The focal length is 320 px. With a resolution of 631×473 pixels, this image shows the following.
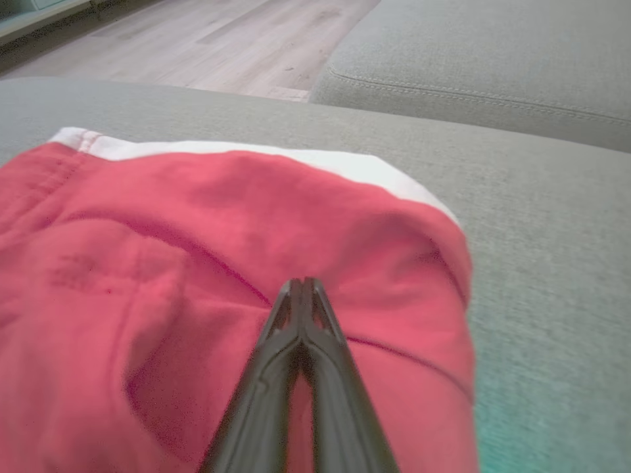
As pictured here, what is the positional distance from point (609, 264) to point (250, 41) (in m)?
1.654

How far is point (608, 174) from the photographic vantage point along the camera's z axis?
7.23 inches

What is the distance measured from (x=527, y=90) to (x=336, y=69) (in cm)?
20.9

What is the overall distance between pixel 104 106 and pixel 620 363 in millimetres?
362

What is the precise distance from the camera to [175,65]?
53.10 inches

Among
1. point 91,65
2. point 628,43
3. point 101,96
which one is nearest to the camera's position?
point 101,96

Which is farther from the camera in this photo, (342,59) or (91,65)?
(91,65)

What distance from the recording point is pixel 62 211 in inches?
4.03

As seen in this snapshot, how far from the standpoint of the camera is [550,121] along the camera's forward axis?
334 millimetres

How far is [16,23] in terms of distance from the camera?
1.437 meters

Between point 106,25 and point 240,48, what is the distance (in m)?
1.060

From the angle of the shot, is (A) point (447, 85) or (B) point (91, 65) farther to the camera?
(B) point (91, 65)

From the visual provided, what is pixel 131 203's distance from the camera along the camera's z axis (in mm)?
102

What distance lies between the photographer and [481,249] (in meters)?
0.142

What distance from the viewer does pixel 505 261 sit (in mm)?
138

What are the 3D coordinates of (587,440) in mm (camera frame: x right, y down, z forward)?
(81, 60, 91)

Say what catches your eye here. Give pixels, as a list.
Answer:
- red garment [139,262]

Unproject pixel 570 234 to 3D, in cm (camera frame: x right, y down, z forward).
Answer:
(11.4, -0.1, 14.9)
